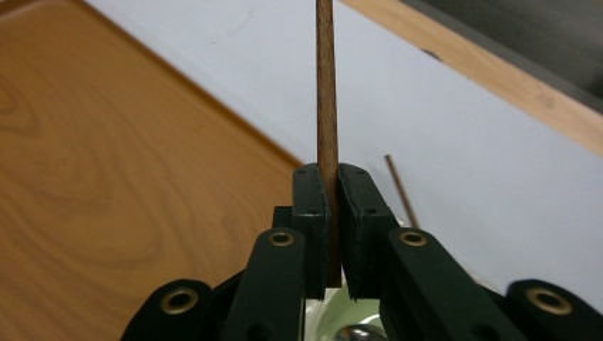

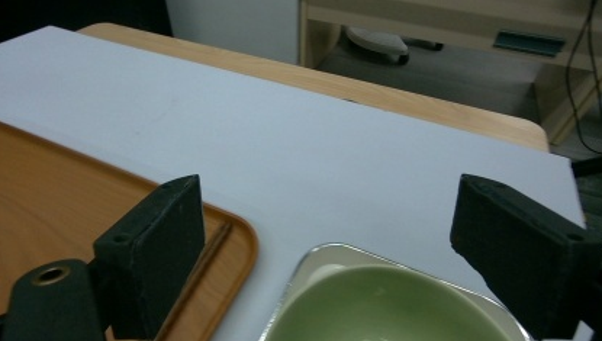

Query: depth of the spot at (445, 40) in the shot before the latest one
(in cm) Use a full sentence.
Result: The spot at (445, 40) in the shot before the latest one sits about 40.6 cm away.
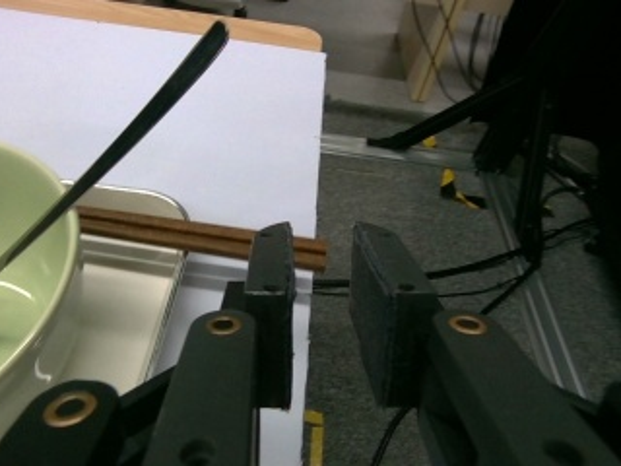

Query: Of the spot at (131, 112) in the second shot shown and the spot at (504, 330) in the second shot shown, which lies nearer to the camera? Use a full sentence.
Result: The spot at (504, 330) in the second shot shown is nearer.
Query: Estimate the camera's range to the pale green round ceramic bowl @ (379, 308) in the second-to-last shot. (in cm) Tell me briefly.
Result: It's roughly 17.6 cm from the lens.
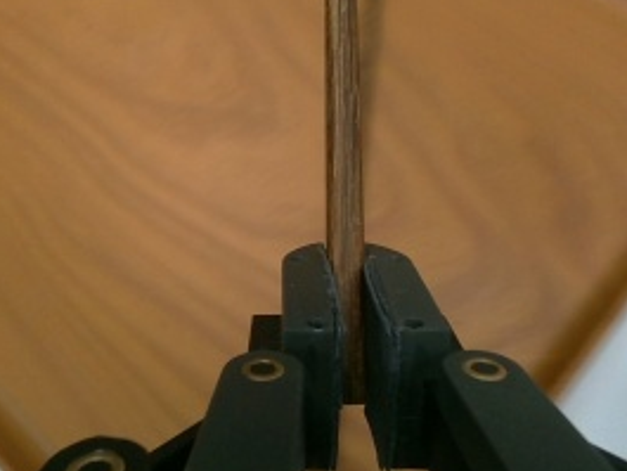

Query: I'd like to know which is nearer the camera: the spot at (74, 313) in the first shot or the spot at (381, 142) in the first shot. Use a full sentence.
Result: It looks like the spot at (74, 313) in the first shot is nearer.
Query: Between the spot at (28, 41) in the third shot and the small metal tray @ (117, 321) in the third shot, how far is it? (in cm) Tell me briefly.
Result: It comes to 27.3 cm.
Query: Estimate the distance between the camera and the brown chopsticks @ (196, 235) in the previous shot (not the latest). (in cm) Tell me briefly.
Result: 18.4 cm, roughly.
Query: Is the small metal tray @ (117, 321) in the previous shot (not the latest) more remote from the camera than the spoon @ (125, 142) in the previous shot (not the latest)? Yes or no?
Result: Yes
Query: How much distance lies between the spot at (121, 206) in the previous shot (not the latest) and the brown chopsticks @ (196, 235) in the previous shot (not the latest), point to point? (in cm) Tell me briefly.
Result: Roughly 5.2 cm in a straight line.
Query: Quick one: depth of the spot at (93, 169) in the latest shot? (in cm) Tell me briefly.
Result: It's 18.5 cm away.
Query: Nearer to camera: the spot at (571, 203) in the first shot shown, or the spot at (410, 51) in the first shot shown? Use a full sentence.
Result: Pretty sure it's the spot at (571, 203) in the first shot shown.
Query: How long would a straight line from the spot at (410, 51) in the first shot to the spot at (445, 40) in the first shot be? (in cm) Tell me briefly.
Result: roughly 8.3 cm
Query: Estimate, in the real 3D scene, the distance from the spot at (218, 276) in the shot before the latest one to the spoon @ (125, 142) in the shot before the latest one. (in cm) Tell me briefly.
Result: It comes to 9.3 cm.
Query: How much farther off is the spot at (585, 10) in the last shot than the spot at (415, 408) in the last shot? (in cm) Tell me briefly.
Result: Estimated 11.7 cm.
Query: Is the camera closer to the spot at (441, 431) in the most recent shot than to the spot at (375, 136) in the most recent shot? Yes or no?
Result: Yes
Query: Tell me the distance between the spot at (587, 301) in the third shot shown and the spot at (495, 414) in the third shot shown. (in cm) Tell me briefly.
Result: Somewhere around 117.4 cm.
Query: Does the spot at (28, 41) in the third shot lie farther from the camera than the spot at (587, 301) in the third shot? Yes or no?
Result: No
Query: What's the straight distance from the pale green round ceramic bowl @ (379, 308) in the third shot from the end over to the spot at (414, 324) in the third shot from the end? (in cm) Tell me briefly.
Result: My estimate is 2.0 cm.
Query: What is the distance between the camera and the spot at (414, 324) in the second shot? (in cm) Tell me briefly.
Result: It's roughly 17.2 cm from the lens.
